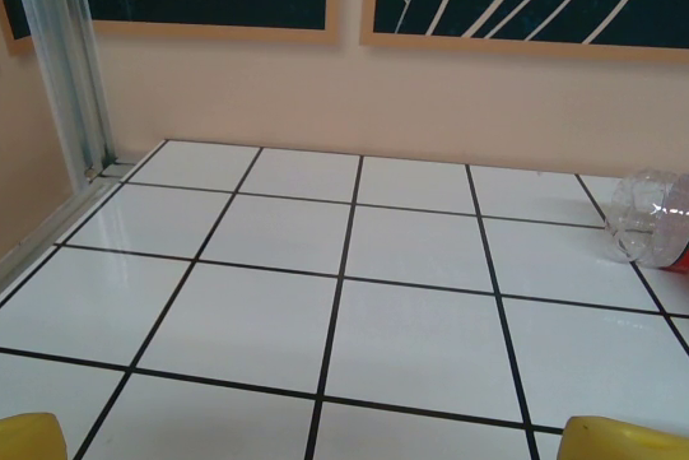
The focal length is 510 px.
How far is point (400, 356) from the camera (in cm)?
27.3
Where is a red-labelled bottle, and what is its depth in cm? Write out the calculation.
Pixel: (661, 209)
Endpoints: (660, 171), (660, 266)
Size in pixels = 266 − 171 = 95 px
Actual size ≈ 6.3 cm
Depth = focal length × actual size / size in pixels = 510 × 6.3 / 95 = 33.8 cm
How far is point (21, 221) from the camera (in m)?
0.424
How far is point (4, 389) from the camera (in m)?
0.249
